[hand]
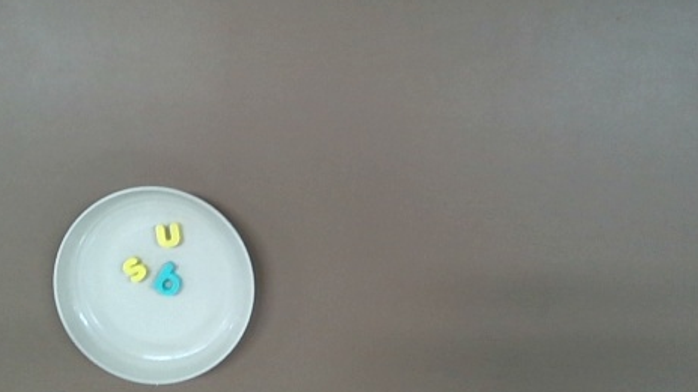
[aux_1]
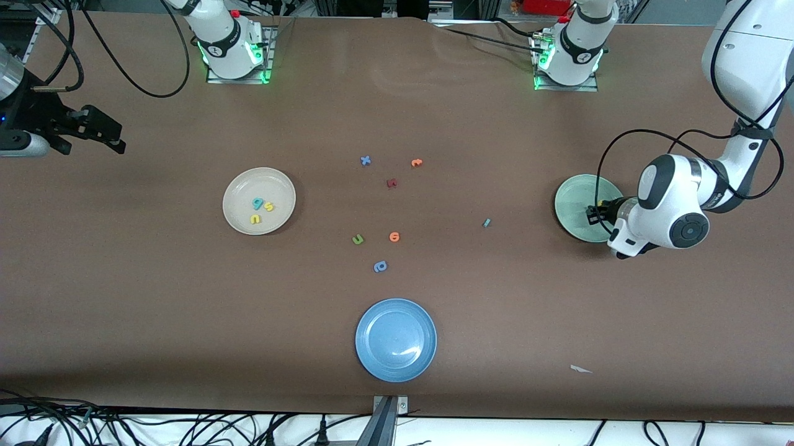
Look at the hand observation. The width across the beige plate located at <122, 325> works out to 0.200 metres.
